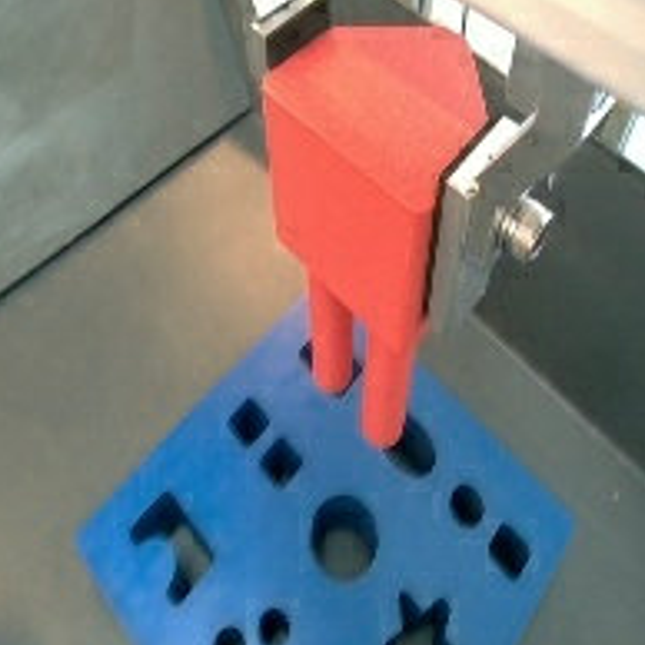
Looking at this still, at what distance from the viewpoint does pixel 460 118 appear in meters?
0.127

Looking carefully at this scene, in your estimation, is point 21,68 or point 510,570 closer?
point 510,570

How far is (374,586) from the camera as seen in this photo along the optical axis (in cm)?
31.0

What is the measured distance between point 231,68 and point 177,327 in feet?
0.781

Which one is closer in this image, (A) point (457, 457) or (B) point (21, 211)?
(A) point (457, 457)

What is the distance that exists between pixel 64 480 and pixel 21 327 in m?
0.124

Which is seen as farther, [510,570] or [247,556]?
[510,570]

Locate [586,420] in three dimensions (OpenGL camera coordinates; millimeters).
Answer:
(217, -60, -414)

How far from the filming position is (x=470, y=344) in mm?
447

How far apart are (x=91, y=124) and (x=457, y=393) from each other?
383 millimetres

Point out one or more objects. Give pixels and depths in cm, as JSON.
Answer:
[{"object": "block", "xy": [177, 523], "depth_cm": 36.6}]

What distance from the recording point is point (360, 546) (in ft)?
1.193

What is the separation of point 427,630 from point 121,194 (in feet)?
1.315

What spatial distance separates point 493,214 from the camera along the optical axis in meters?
0.112

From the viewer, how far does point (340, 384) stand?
199 millimetres

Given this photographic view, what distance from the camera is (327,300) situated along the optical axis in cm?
17.2

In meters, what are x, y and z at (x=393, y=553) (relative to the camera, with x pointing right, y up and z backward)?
(0.045, -0.108, -0.319)

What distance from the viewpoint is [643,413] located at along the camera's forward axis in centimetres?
37.6
